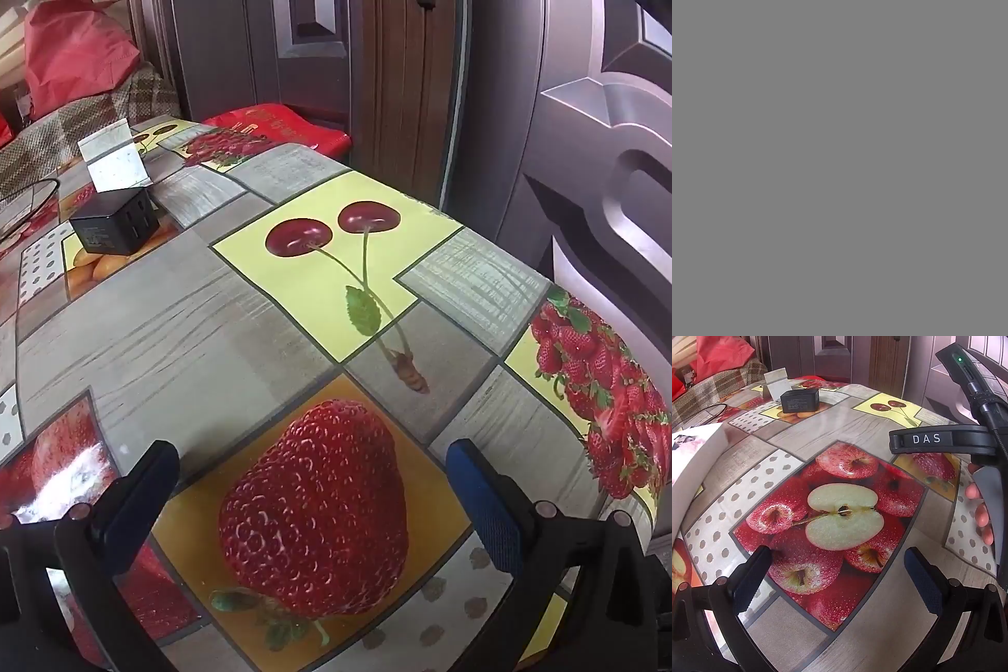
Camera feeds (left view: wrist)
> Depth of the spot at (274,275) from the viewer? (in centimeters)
16.2 centimeters
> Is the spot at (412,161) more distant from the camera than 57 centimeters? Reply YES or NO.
NO
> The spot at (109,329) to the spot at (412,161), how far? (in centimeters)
33.0 centimeters
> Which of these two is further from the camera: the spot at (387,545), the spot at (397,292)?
The spot at (397,292)
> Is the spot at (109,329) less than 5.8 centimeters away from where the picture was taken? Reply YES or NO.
NO
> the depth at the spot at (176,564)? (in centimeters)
8.1 centimeters
